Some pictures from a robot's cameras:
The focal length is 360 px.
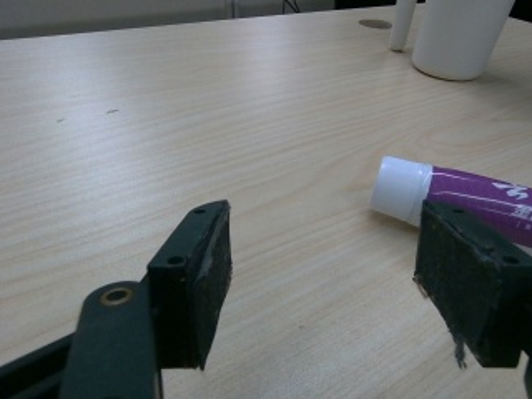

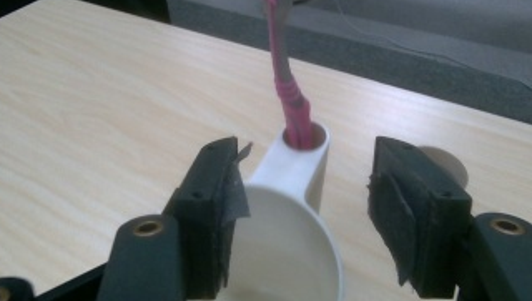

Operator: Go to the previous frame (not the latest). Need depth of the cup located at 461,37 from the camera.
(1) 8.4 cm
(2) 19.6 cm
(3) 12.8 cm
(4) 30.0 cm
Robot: (4)
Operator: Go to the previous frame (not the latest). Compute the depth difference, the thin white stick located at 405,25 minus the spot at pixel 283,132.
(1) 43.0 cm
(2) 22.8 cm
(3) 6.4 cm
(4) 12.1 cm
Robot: (4)
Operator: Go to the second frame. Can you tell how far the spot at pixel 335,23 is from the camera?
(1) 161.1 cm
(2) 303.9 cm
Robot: (1)
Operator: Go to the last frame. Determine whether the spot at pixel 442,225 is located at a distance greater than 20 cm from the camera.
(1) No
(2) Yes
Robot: (1)
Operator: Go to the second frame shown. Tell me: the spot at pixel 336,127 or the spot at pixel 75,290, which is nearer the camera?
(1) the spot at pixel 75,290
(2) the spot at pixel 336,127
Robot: (1)
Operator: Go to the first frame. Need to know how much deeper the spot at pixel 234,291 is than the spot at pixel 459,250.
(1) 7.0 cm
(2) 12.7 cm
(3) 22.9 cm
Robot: (1)
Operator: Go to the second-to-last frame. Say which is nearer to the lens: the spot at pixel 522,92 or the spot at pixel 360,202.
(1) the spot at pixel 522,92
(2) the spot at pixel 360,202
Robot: (2)
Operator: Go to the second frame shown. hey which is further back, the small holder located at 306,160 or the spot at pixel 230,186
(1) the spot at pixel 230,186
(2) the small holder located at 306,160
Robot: (2)
